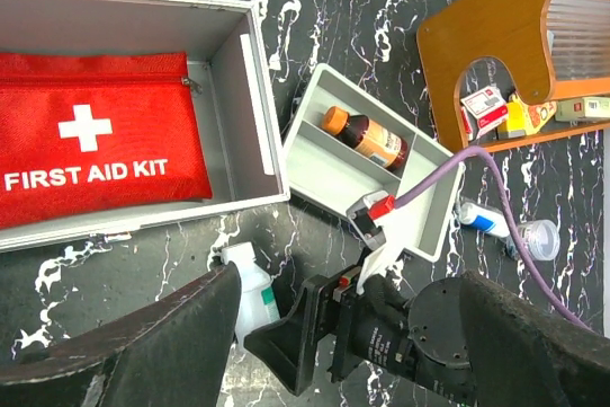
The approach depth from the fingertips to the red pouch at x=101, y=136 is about 19.0cm.
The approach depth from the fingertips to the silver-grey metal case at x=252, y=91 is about 21.8cm.
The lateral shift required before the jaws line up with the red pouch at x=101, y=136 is 19.9cm to the left.
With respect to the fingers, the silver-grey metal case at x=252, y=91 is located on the left.
